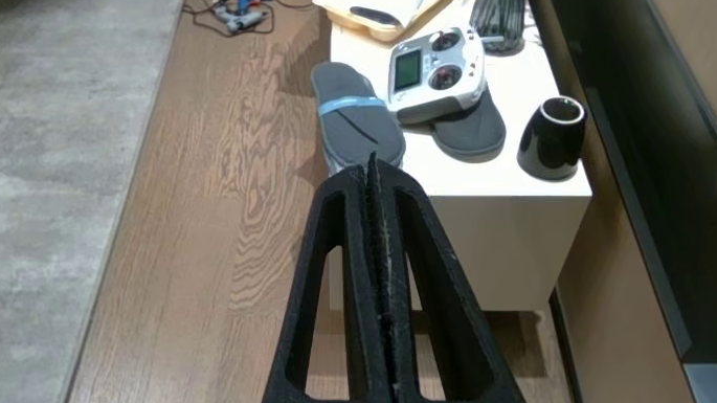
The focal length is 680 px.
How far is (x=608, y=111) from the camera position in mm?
1116

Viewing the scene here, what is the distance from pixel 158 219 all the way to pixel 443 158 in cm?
71.8

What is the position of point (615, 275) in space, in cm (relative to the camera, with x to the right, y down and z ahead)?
(39.2, 11.3, 106.3)

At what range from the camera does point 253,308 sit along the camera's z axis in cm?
131.0

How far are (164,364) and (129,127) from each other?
688mm

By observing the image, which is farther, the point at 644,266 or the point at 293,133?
the point at 293,133

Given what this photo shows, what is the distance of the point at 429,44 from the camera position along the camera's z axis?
1.118m

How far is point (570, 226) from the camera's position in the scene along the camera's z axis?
1065mm

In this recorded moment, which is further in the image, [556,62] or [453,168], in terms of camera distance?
[556,62]

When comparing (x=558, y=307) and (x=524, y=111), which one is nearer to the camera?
(x=524, y=111)

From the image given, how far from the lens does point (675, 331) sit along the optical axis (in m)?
0.868

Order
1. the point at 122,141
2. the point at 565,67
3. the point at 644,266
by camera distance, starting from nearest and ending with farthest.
the point at 644,266 < the point at 565,67 < the point at 122,141

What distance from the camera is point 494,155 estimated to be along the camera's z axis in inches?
41.03

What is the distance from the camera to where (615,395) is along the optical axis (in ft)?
3.451

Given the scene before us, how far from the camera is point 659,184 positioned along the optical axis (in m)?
0.959

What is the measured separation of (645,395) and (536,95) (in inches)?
19.61

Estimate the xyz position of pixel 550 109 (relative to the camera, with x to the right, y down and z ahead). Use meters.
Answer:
(0.277, -0.137, 1.011)

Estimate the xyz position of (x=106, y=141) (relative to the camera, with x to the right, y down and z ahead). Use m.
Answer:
(-0.626, -0.150, 1.611)

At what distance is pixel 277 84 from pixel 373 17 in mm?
629

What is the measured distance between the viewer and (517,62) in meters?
1.212

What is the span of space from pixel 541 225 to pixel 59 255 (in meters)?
0.967

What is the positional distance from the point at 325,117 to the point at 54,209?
0.773 meters

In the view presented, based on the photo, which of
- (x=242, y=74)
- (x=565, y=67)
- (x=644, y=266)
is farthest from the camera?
(x=242, y=74)
